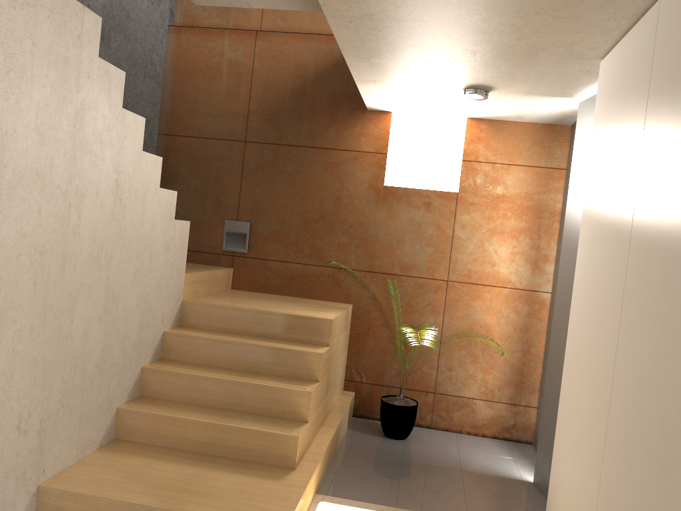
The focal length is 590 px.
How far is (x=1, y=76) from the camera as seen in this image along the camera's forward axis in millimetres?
2175

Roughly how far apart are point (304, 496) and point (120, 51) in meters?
3.40

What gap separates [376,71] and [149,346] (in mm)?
2215

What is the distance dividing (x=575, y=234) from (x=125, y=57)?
3466mm

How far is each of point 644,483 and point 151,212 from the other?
2778 millimetres

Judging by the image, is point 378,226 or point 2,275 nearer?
point 2,275

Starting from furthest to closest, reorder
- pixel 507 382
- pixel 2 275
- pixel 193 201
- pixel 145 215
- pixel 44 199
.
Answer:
pixel 193 201 → pixel 507 382 → pixel 145 215 → pixel 44 199 → pixel 2 275

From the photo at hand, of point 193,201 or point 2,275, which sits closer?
point 2,275

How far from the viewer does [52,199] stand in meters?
2.55

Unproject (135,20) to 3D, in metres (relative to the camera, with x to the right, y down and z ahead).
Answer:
(-1.58, -1.81, 4.54)

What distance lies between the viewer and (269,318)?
3.94 meters

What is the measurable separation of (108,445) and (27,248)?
1.33m

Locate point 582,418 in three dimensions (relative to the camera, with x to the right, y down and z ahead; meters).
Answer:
(1.09, 0.73, 2.65)

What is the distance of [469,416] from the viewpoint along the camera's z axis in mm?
4741

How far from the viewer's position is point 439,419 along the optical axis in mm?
4778

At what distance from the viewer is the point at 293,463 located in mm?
3163

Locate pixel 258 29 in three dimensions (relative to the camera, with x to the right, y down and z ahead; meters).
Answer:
(-0.70, -1.93, 5.05)

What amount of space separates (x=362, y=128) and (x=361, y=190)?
512mm

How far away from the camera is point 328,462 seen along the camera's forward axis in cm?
371

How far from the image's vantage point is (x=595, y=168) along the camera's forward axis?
290 cm

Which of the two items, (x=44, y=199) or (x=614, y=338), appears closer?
(x=614, y=338)

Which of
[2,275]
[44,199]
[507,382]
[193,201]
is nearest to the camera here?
[2,275]

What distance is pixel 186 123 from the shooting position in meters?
5.06
